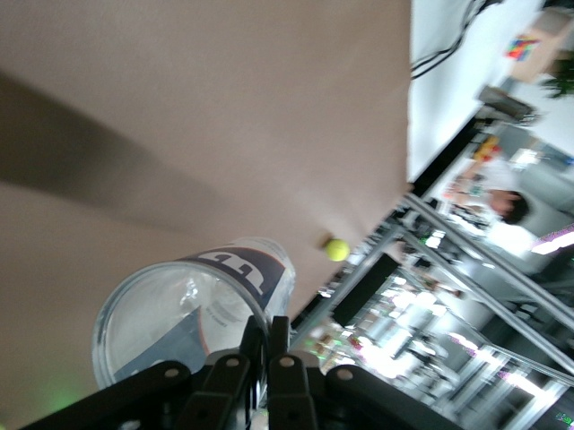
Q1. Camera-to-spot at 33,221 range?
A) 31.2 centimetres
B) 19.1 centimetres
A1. A

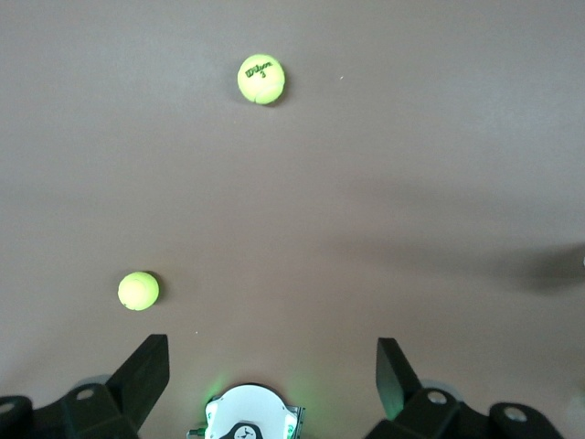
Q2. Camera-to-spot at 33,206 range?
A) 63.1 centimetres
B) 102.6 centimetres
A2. A

